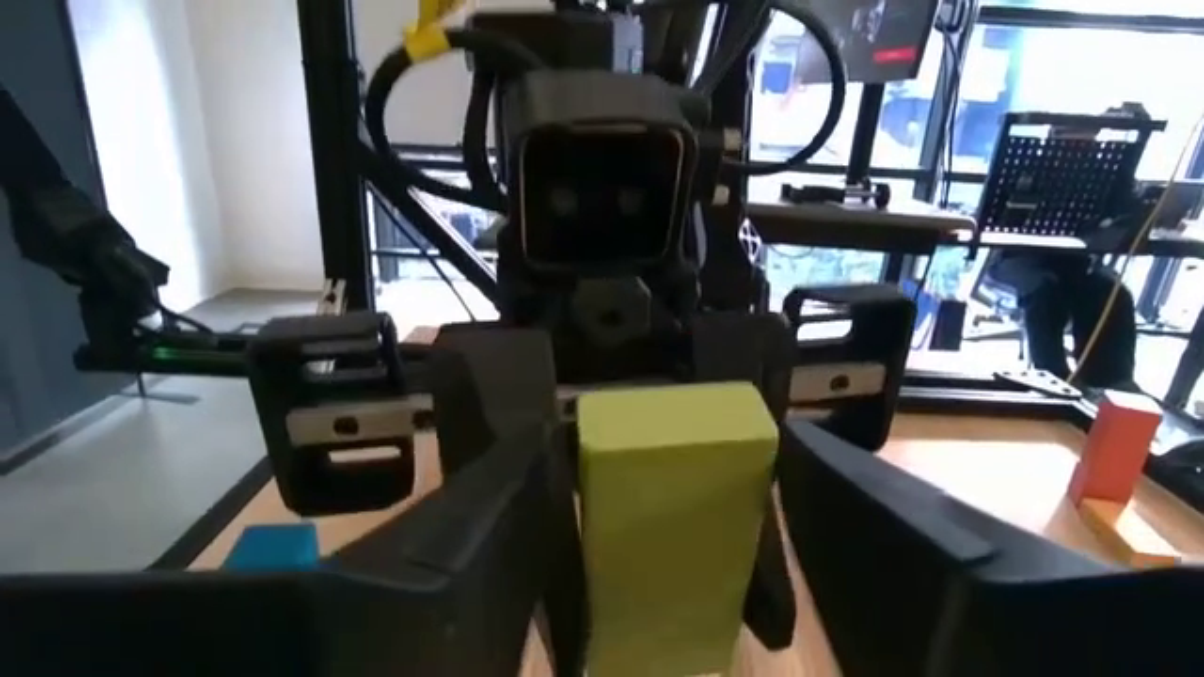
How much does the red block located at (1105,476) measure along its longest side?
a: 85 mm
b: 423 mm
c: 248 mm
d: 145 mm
a
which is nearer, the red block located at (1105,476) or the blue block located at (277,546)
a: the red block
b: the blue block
b
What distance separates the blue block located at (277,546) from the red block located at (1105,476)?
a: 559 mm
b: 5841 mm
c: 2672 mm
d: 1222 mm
a
